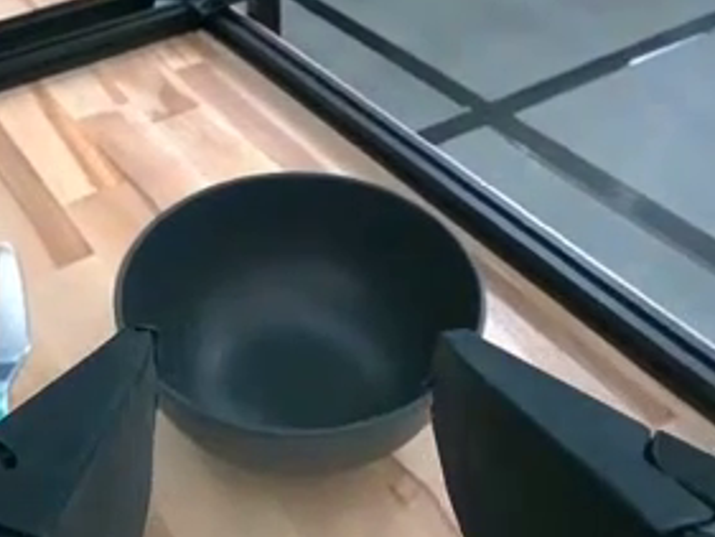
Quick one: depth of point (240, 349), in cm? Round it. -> Roughly 38 cm.
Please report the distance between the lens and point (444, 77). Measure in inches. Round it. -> Roughly 91 in.
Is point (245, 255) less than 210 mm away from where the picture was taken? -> No.
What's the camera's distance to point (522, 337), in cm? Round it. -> Roughly 43 cm.
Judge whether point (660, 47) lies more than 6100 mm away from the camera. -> No.
